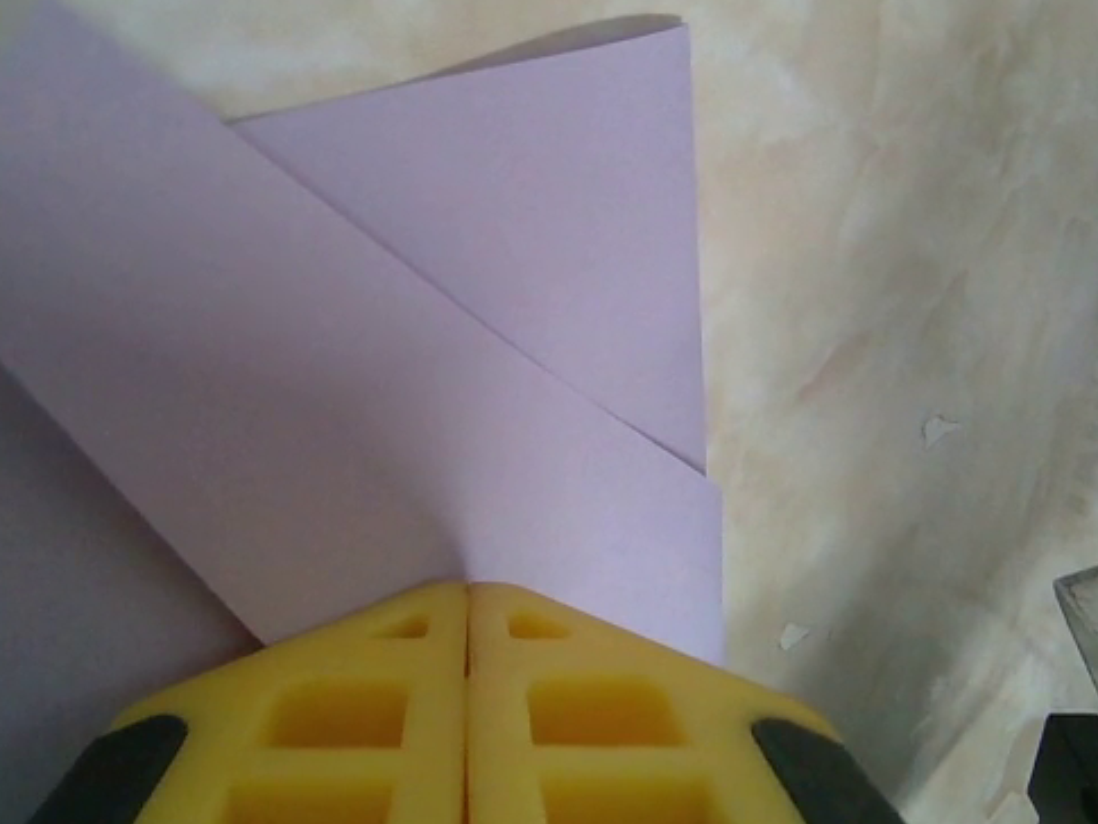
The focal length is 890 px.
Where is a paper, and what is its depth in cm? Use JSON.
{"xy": [354, 401], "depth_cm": 8.0}
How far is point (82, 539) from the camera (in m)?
0.067
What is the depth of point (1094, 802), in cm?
15.1
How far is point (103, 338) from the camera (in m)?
0.065
